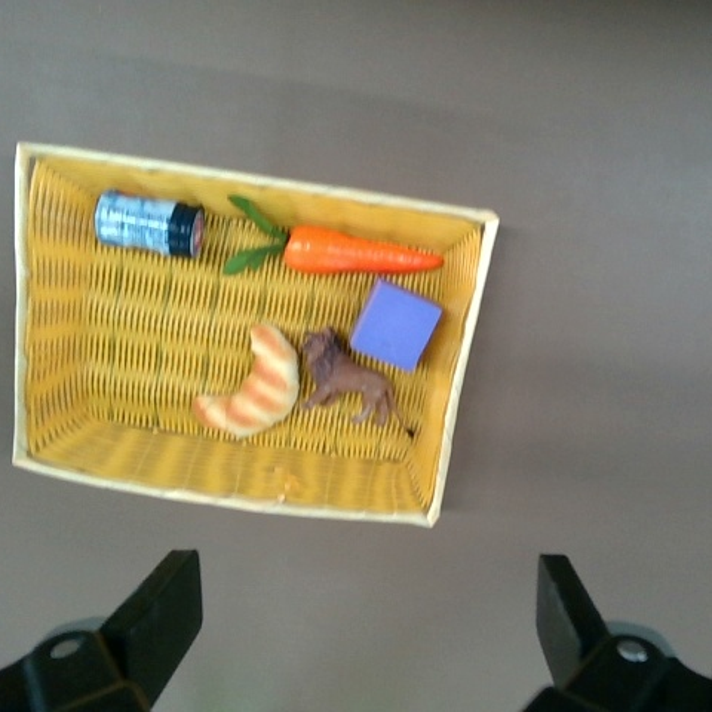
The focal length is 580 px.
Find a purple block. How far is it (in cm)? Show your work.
Position in the image: (398, 319)
Edge pixels: (380, 359), (410, 293)
Span in the image = √((410 - 380)² + (359 - 293)²) = 72 px
Physical span ≈ 6.3 cm
Depth = focal length × physical span / span in the image = 580 × 6.3 / 72 = 50.8 cm
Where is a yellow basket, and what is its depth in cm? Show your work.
Position in the image: (128, 333)
Edge pixels: (18, 307), (463, 374)
Span in the image = √((463 - 18)² + (374 - 307)²) = 450 px
Physical span ≈ 38.2 cm
Depth = focal length × physical span / span in the image = 580 × 38.2 / 450 = 49.2 cm
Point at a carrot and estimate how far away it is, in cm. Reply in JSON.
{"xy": [318, 251], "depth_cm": 50.8}
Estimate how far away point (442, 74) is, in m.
0.515
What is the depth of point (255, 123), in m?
0.515
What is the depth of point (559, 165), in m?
0.537
